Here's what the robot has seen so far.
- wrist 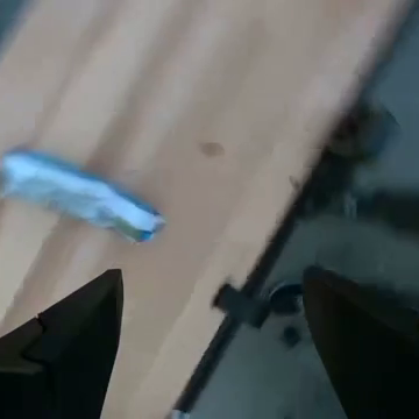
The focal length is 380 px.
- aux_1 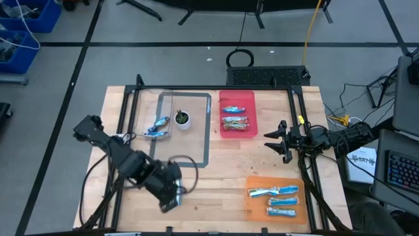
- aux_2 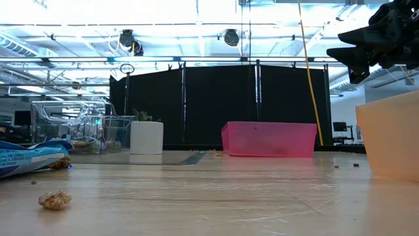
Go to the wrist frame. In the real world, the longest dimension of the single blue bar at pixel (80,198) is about 0.13 metres.
